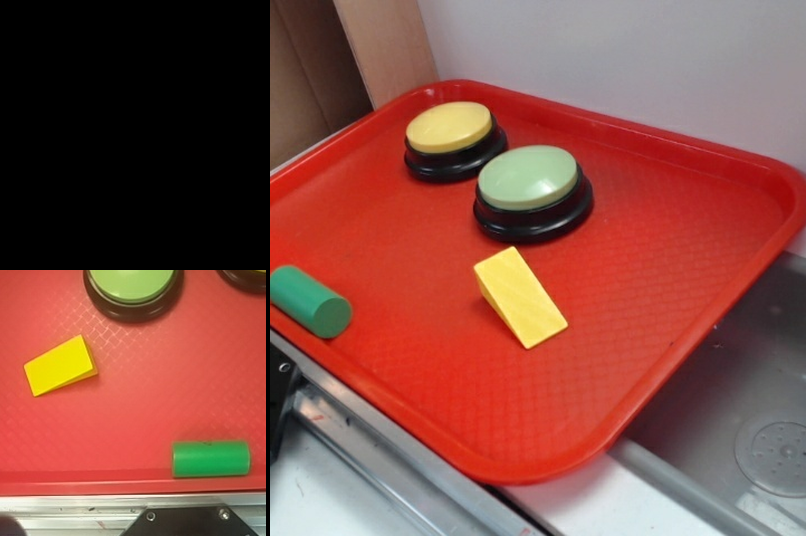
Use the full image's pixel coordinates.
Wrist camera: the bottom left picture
1. gripper aperture needed for the green cylinder located at (211, 458)? Roughly is fine. Write numbers in words.
one inch
2. Let me know the depth of the green cylinder located at (211, 458). Roughly is fine. Write numbers in words.
eleven inches
